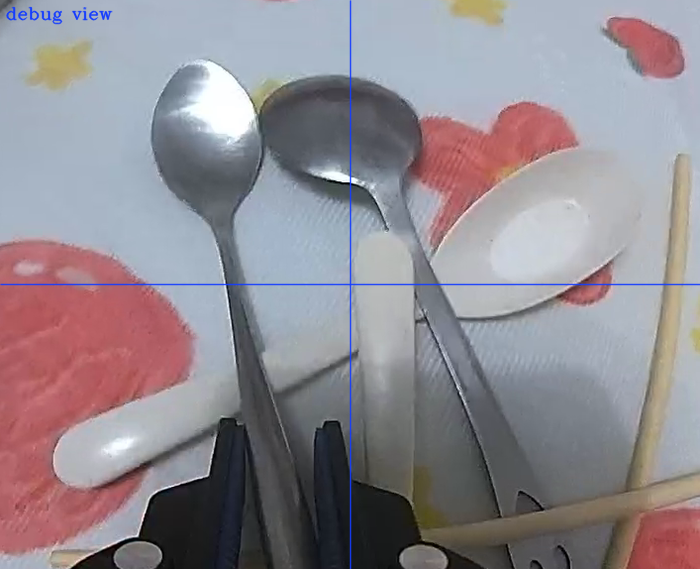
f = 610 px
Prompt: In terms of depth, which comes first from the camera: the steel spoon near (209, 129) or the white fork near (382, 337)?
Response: white fork

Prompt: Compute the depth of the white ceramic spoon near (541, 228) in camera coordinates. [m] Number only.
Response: 0.146

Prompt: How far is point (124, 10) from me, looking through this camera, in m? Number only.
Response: 0.187

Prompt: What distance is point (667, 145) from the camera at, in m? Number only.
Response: 0.180

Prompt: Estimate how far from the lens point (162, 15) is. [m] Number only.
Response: 0.186

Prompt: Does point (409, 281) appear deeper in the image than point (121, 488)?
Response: Yes.

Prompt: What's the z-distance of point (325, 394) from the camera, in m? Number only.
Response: 0.136

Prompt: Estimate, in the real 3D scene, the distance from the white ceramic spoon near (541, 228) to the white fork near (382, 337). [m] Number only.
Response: 0.049

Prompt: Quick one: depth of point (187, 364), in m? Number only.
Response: 0.136

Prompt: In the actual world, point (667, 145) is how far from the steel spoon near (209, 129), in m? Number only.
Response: 0.146

